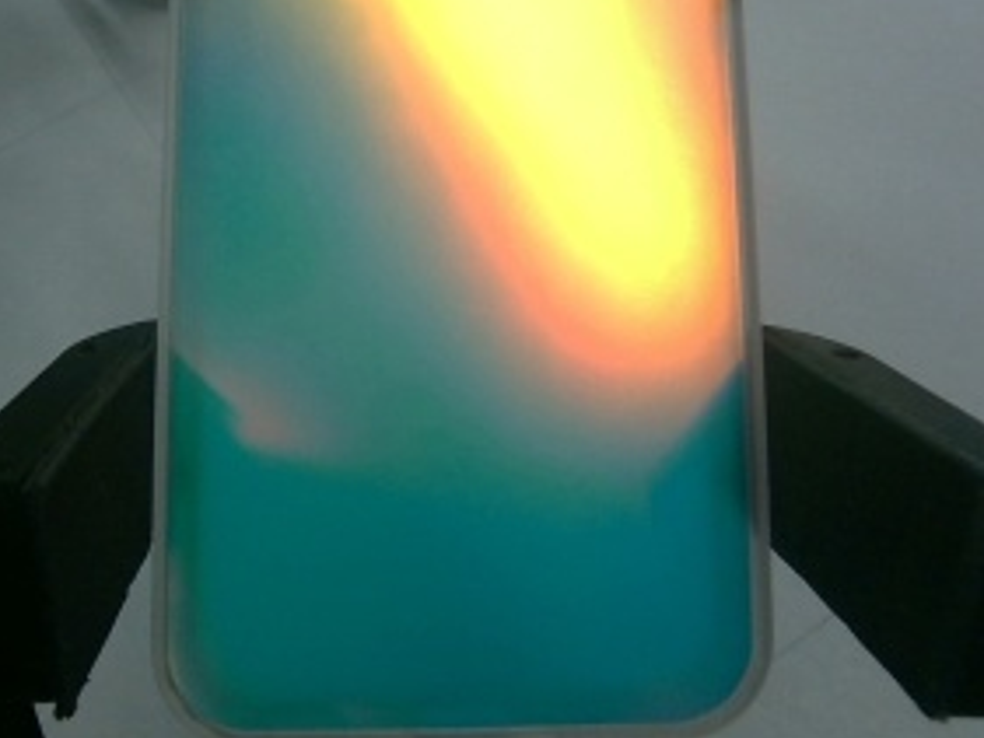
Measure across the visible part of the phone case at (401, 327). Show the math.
True size ≈ 6.5 cm
Edge pixels: (159, 327), (758, 327)
Apparent size = 758 − 159 = 599 px
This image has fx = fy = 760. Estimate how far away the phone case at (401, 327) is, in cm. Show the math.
Distance = focal length × true size ÷ apparent size = 760 × 6.5 ÷ 599 = 8.2 cm
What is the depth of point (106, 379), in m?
0.075
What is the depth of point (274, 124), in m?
0.084
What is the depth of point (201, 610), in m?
0.079
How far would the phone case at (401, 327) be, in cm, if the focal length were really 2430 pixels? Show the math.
Distance = focal length × true size ÷ apparent size = 2430 × 6.5 ÷ 599 = 26.4 cm
